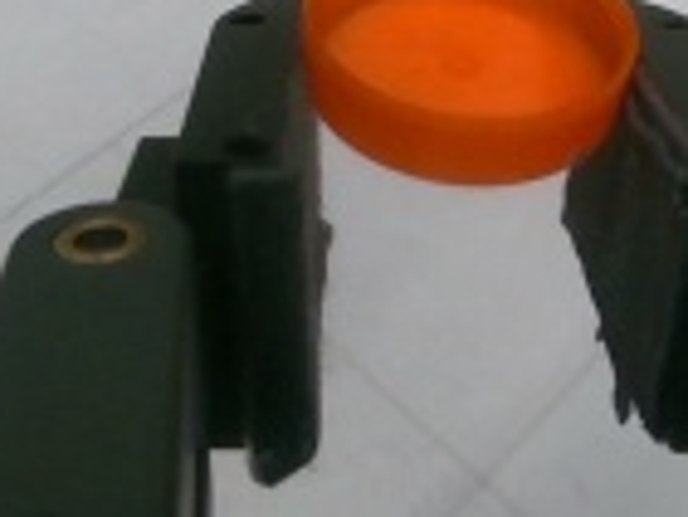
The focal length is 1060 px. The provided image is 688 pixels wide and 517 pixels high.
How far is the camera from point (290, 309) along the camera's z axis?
82mm

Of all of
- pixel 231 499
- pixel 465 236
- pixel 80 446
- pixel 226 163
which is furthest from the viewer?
pixel 465 236

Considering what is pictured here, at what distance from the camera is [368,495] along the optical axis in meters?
0.17

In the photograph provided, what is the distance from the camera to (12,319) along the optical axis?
0.227 feet

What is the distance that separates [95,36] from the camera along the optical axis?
0.705ft

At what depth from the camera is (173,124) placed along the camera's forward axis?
201 mm

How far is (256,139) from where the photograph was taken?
0.268 feet

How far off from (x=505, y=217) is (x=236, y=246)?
117 millimetres

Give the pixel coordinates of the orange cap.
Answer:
(465, 51)

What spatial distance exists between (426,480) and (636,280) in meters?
0.09

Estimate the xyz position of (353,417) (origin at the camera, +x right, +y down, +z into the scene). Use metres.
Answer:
(0.002, 0.025, 0.171)

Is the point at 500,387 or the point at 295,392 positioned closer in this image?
the point at 295,392

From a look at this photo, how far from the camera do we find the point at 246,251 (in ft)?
0.26

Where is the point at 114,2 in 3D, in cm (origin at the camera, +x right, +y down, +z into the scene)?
(-4.8, -5.4, 22.0)

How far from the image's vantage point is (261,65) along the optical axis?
0.09 metres

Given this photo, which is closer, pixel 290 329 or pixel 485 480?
pixel 290 329

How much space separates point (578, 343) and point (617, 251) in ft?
0.29

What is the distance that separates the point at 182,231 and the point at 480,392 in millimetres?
104
